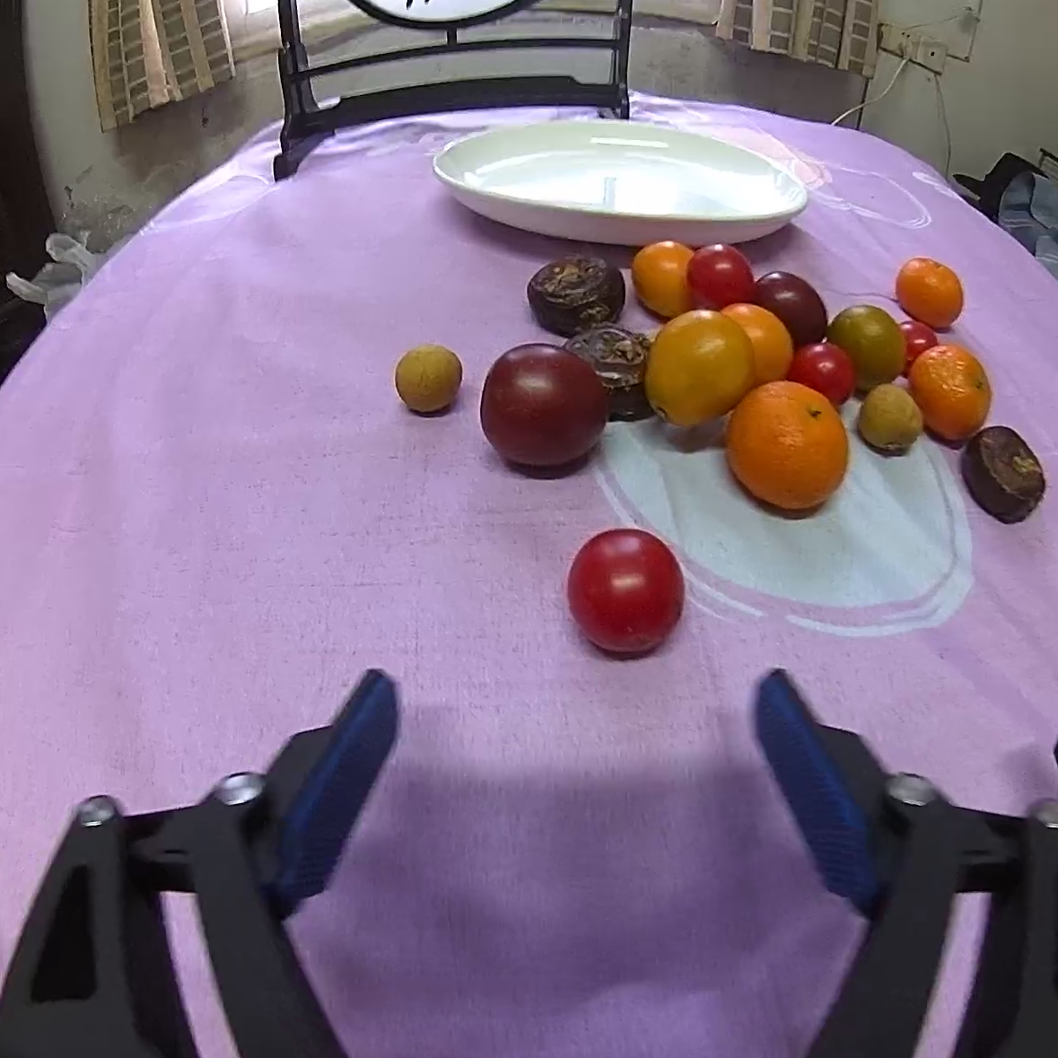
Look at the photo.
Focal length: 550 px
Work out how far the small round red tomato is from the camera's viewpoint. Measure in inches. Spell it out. five inches
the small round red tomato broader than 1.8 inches no
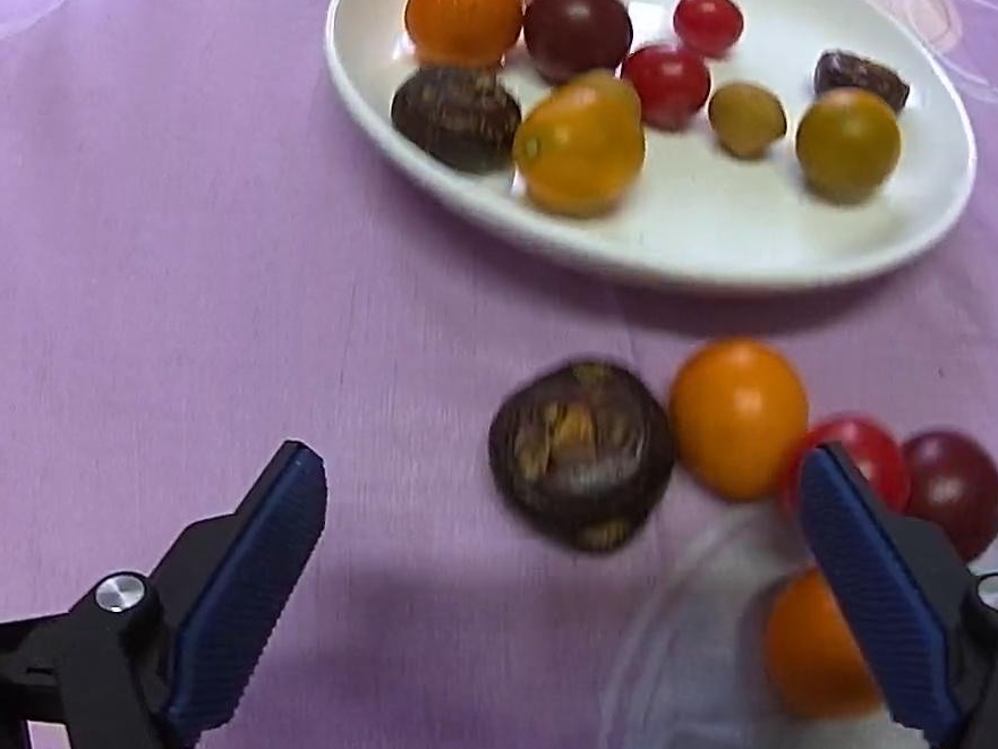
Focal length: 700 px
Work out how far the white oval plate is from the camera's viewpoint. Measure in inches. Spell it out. nine inches
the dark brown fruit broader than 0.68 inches yes
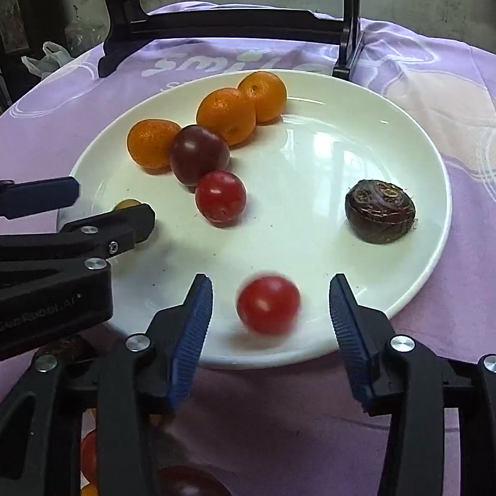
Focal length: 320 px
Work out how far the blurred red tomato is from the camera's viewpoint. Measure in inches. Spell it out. five inches
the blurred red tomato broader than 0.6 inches yes
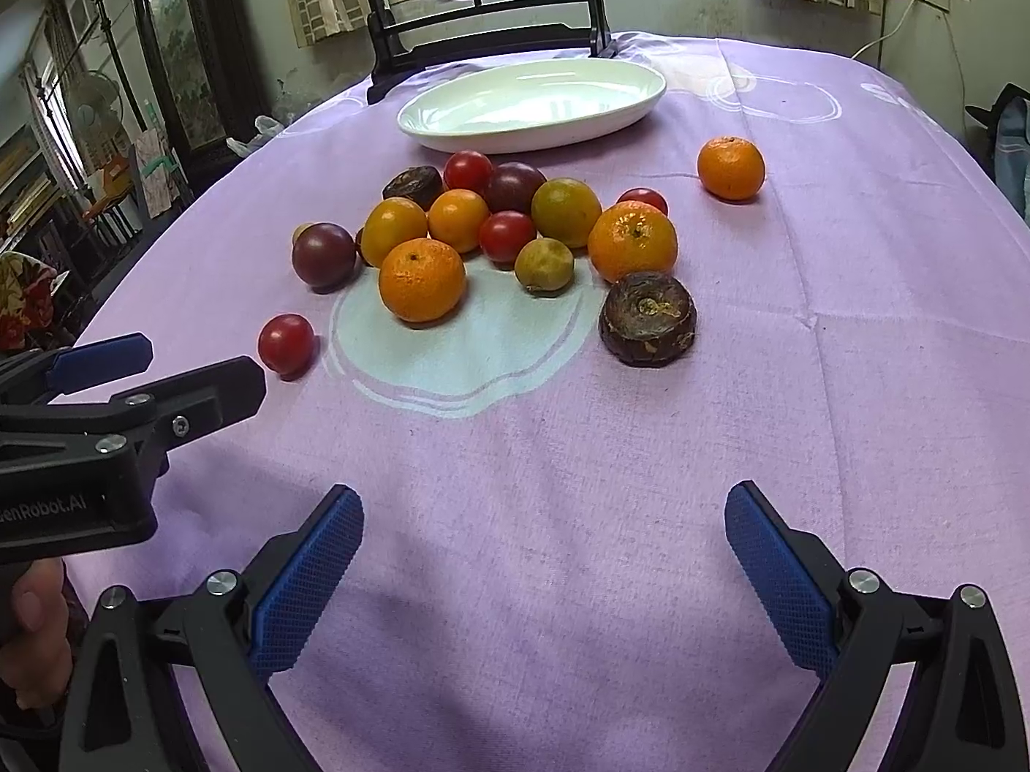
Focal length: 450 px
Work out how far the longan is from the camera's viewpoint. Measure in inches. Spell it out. eight inches
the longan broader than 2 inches no
